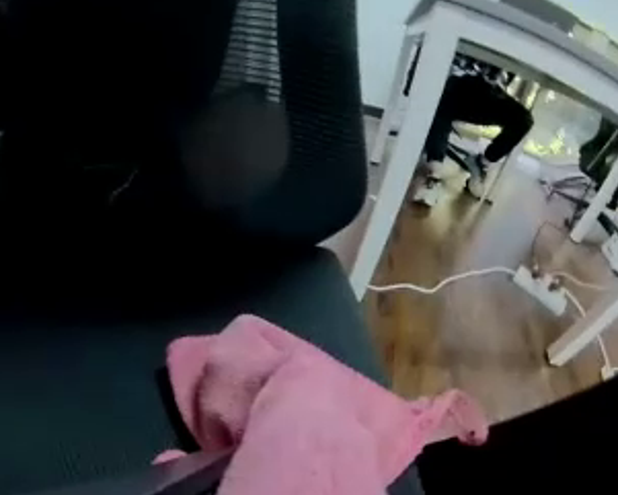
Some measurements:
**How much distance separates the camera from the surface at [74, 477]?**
It's about 7.8 centimetres away.

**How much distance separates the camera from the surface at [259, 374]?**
It's about 10.8 centimetres away.

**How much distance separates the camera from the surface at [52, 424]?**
It's about 9.2 centimetres away.

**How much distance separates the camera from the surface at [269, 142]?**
It's about 18.3 centimetres away.

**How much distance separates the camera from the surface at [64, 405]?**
It's about 10.0 centimetres away.

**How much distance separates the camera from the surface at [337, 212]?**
It's about 22.4 centimetres away.

